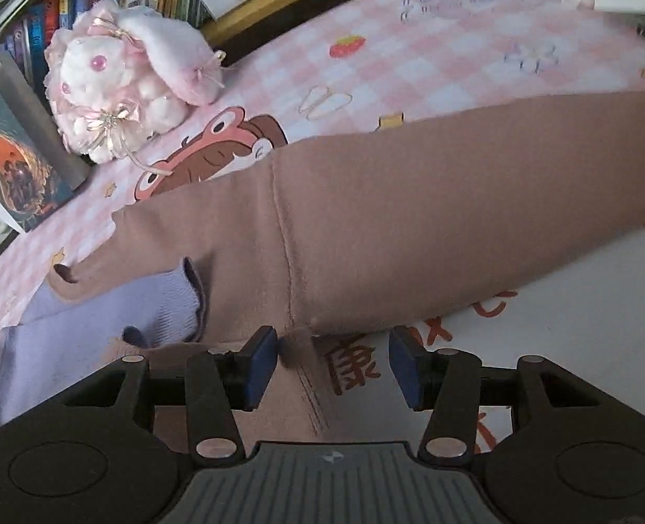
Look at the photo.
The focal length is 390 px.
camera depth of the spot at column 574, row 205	16.4 cm.
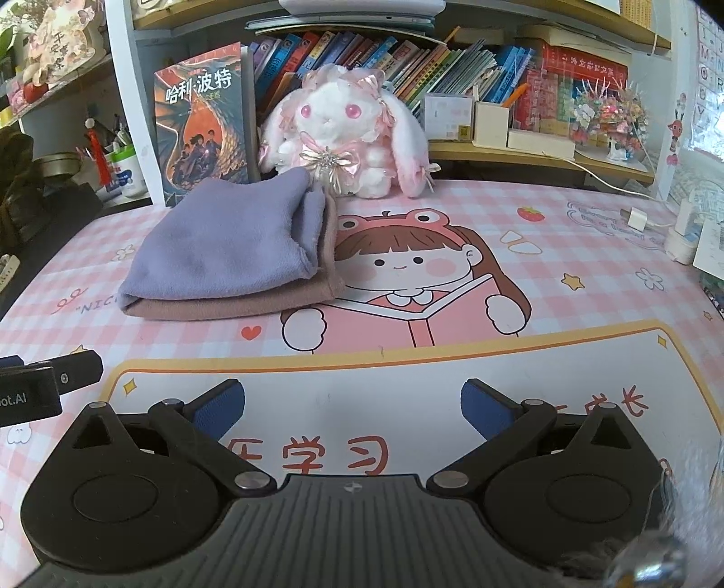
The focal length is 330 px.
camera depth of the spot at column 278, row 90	43.5 cm.
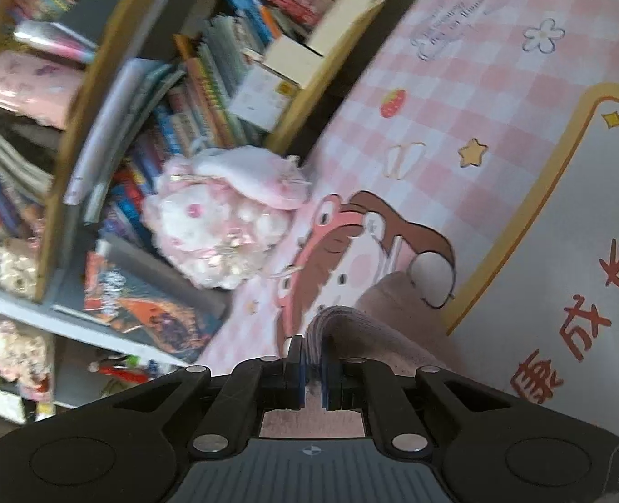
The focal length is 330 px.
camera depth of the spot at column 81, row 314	51.7 cm.
